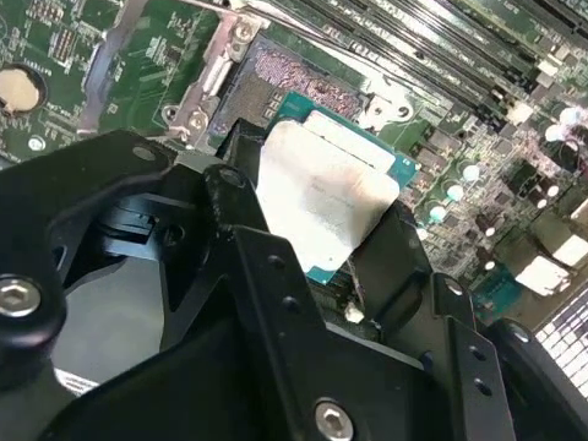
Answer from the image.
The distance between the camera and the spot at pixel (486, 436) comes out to 0.077 meters.
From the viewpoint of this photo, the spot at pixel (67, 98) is 0.225 meters away.
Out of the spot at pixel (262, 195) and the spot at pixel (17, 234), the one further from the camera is the spot at pixel (262, 195).
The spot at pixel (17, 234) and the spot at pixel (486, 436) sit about 0.079 meters from each other.
